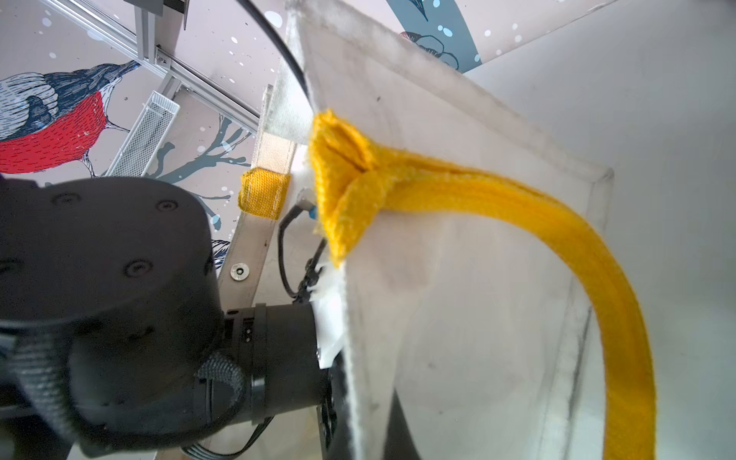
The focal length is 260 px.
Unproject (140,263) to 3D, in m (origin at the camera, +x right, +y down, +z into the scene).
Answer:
(-0.062, 0.009, 0.070)

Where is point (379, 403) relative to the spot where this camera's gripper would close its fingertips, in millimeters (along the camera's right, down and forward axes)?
(2, -6, -24)

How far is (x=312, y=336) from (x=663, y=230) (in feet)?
0.83

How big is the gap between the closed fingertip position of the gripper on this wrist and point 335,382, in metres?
0.04

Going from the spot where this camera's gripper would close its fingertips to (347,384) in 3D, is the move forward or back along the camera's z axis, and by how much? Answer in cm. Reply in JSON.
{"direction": "back", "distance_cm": 2.0}

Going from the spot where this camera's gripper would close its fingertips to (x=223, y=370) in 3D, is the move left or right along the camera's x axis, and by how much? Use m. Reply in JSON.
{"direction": "left", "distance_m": 0.060}

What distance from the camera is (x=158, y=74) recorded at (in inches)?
26.64

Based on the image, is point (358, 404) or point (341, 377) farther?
point (341, 377)

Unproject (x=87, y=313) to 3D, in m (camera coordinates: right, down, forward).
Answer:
(-0.068, 0.019, 0.062)

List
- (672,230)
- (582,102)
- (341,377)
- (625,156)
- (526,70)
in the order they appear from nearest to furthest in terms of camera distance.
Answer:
(341,377) < (672,230) < (625,156) < (582,102) < (526,70)

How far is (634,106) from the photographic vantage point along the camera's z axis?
0.23 metres

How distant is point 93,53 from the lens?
612 millimetres

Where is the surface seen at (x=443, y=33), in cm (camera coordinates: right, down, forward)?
(12.1, -29.2, 41.4)

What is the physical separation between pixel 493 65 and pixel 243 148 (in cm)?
72.2

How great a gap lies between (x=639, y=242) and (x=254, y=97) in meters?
0.83

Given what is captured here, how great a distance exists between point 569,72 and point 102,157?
0.93 m

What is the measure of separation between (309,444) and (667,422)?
23.8cm

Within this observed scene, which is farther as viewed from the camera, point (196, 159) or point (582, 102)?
point (196, 159)

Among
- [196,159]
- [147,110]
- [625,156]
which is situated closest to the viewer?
[625,156]

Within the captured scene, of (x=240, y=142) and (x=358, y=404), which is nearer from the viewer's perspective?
(x=358, y=404)

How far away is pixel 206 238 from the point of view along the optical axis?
8.1cm

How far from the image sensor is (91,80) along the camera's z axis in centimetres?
61.0

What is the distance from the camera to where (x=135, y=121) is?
659 millimetres

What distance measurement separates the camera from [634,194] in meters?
0.21

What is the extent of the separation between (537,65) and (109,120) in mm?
899

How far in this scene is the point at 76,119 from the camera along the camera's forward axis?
596mm

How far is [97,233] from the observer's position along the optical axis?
7.1 cm
